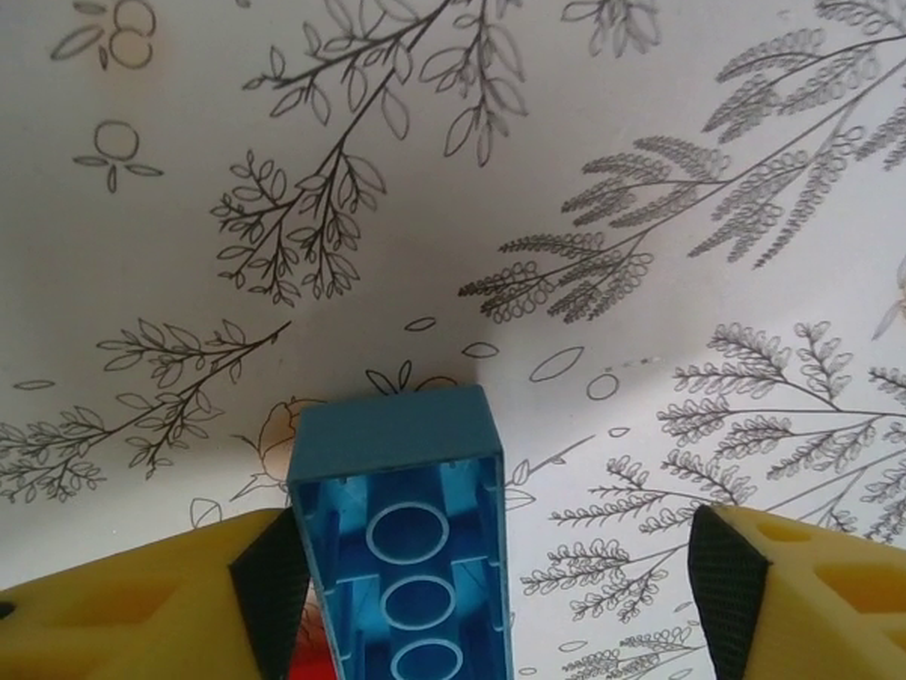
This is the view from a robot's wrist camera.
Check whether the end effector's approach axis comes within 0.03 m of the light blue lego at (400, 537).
Yes.
